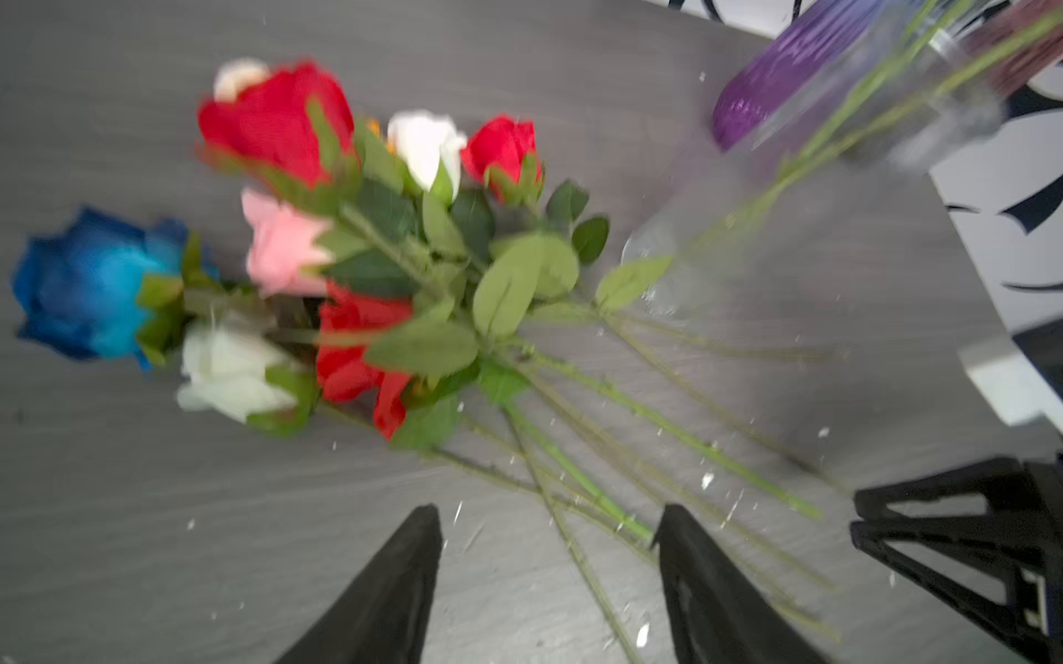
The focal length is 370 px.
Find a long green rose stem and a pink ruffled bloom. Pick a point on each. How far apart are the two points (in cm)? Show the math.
Long green rose stem: pixel (721, 413), depth ≈ 30.6 cm
Pink ruffled bloom: pixel (282, 252), depth ≈ 18.4 cm
Difference in the image plane ≈ 29.4 cm
Depth difference = 30.6 − 18.4 = 12.2 cm
Straight-line distance = √(difference in the image plane² + depth difference²) = √(29.4² + 12.2²) = 31.8 cm
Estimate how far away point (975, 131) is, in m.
0.163
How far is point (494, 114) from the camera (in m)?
0.331
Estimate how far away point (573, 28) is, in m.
0.403
